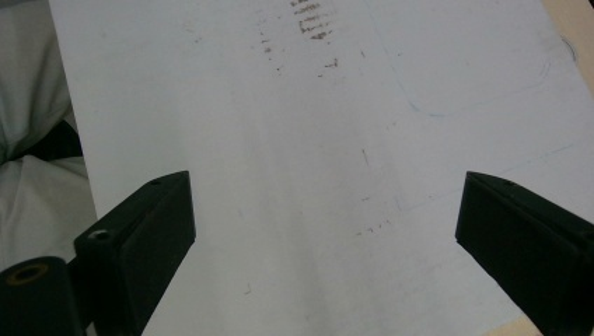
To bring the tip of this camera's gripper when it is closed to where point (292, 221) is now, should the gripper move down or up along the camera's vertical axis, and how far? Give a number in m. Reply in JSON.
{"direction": "down", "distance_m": 0.041}

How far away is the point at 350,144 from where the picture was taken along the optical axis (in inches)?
11.30

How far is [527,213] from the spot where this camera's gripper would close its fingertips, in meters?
0.06

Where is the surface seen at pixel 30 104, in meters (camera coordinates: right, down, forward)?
(-0.368, -0.087, 0.418)

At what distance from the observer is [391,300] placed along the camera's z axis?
26.1 centimetres

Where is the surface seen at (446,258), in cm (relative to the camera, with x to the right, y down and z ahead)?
(13.5, 8.2, 27.3)

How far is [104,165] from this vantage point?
0.862 feet

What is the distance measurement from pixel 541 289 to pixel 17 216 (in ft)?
1.54

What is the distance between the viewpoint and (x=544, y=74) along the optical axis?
32.3cm

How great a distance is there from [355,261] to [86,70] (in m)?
0.30

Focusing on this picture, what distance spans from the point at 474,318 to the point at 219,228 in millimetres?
235

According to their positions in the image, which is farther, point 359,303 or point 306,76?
point 306,76

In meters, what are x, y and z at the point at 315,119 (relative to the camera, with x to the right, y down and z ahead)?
(0.018, -0.045, 0.289)

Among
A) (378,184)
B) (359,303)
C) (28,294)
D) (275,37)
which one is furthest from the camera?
(275,37)

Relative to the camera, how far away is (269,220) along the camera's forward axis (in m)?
0.27

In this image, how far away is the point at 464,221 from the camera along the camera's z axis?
0.09 meters

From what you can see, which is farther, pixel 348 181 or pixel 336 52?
pixel 336 52

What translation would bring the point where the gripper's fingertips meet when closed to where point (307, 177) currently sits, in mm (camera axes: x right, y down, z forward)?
(1, 2, 164)

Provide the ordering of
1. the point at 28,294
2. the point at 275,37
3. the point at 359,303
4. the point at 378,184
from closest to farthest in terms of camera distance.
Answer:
the point at 28,294 < the point at 359,303 < the point at 378,184 < the point at 275,37

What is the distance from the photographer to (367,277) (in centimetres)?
26.3

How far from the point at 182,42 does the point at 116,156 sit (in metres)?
0.12

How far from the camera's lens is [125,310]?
0.06 m

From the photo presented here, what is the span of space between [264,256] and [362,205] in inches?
3.86

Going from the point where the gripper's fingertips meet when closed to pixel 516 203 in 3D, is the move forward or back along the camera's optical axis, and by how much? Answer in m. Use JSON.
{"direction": "back", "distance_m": 0.037}

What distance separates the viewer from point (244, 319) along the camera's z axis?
24.7cm

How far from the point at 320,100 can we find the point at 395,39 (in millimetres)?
108

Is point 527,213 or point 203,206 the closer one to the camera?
point 527,213
